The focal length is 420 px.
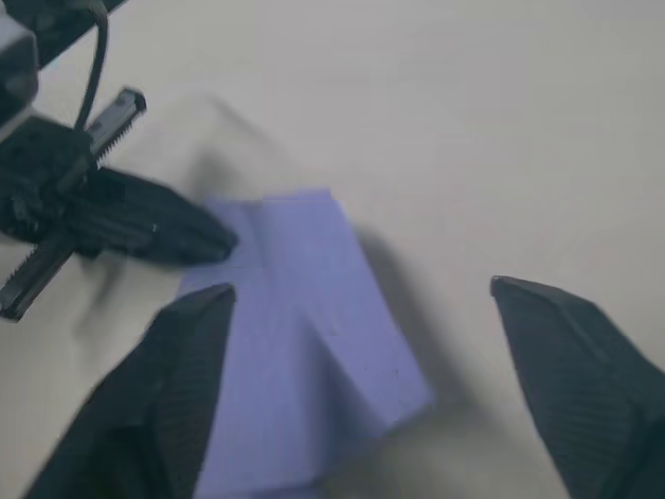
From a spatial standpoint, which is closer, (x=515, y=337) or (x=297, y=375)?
(x=515, y=337)

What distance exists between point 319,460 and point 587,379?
0.237ft

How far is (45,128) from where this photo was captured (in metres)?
0.169

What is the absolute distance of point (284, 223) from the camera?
0.165m

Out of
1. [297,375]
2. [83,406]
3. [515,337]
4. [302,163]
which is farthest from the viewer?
[302,163]

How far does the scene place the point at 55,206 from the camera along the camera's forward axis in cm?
16.2

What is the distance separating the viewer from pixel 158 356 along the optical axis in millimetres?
66

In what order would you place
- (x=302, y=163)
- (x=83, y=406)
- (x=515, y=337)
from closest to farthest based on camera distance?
(x=83, y=406), (x=515, y=337), (x=302, y=163)

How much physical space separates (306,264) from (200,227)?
0.147 feet

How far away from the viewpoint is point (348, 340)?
5.02 inches

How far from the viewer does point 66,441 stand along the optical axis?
0.183 feet

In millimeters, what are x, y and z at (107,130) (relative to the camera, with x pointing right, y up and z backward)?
(-101, 53, -185)

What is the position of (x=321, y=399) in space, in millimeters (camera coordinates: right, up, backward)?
(-3, -43, -120)

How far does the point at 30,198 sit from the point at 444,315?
16.2cm

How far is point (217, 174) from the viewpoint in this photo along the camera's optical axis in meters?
0.239

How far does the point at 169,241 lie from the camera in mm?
158

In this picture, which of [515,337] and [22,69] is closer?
[515,337]

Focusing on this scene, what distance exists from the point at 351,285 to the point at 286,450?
0.055m

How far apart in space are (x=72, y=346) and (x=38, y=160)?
0.293 feet

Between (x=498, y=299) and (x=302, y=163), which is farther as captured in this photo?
(x=302, y=163)

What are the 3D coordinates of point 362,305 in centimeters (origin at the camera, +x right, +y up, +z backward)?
(1.0, -1.8, -13.5)

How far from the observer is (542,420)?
0.262 ft

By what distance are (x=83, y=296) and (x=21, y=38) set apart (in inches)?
4.64
